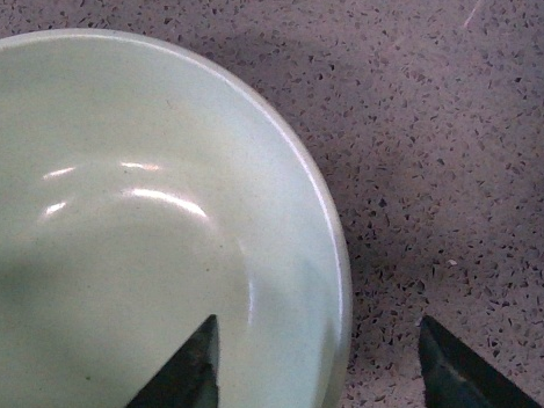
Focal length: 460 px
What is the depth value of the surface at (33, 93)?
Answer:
around 11.9 centimeters
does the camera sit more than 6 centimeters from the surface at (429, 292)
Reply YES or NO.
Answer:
YES
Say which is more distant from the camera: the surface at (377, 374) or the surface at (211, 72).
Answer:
the surface at (377, 374)
